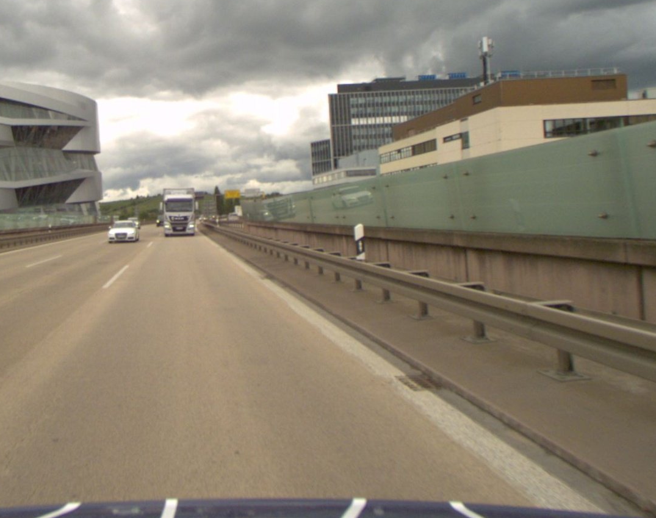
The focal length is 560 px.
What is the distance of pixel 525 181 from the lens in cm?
741

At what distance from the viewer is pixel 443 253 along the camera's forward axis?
9.26 m

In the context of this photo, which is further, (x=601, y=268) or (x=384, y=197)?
(x=384, y=197)

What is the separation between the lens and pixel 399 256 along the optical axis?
11.1 meters

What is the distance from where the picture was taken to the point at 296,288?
39.4 ft

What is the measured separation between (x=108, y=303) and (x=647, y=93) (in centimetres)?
8877

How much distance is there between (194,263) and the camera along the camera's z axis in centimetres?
1889

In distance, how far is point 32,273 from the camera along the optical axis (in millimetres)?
15781

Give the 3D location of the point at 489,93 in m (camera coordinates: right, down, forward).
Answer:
(19.21, -21.54, 79.12)

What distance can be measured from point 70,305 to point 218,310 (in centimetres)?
295

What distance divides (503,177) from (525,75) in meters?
75.9

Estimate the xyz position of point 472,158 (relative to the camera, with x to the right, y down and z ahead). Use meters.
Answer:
(17.33, -13.39, 80.81)

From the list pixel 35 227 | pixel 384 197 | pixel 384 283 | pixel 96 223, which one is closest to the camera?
pixel 384 283

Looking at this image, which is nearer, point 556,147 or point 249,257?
point 249,257

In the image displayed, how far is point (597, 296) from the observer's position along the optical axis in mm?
6463

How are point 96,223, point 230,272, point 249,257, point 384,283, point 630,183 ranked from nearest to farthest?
point 630,183 < point 384,283 < point 230,272 < point 249,257 < point 96,223

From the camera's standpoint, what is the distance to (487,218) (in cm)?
813

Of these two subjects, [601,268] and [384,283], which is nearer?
[601,268]

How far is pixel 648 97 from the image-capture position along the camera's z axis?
260 feet

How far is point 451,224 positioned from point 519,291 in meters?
1.88

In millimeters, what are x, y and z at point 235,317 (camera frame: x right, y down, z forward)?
(-1604, 964, 9163)

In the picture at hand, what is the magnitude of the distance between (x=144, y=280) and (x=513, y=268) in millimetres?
9321

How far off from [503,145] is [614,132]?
44.7 feet
